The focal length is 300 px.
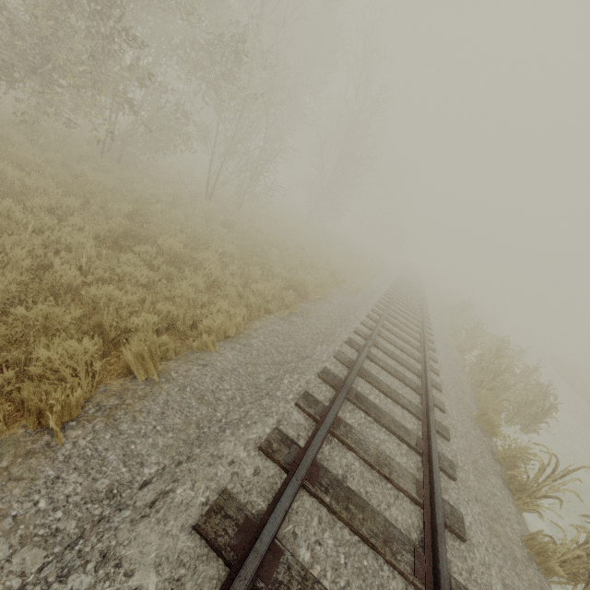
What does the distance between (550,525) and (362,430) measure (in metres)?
5.69

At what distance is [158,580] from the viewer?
1.92 metres

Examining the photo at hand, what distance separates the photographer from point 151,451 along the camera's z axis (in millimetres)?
2744

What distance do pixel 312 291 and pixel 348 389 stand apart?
5.27 m

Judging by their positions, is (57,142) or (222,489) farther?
(57,142)

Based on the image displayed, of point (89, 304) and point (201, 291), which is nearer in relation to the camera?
point (89, 304)

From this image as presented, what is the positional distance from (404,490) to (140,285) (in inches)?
221

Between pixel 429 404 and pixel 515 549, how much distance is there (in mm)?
2178

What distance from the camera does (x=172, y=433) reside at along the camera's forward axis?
300 centimetres

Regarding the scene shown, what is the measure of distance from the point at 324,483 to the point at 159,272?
16.4 feet

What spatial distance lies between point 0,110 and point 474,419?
683 inches

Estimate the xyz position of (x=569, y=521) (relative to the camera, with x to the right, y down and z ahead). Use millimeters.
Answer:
(6301, 5199, 6777)

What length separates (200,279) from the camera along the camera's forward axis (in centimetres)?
636

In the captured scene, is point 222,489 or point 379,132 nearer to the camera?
point 222,489

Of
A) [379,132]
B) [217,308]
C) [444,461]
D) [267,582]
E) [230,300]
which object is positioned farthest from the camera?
[379,132]

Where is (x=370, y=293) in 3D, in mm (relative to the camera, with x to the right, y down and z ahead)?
(3408, -63, 13383)

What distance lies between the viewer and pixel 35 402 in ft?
8.04

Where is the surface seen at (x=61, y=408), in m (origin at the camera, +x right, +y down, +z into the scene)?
(-2.02, 0.99, 2.55)

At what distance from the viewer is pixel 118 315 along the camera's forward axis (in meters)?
4.51

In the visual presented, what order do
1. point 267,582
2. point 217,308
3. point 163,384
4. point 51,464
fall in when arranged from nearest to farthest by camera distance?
point 267,582
point 51,464
point 163,384
point 217,308

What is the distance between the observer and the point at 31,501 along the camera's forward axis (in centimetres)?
205

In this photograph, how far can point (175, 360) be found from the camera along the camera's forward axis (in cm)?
408

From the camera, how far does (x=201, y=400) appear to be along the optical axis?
3537 mm
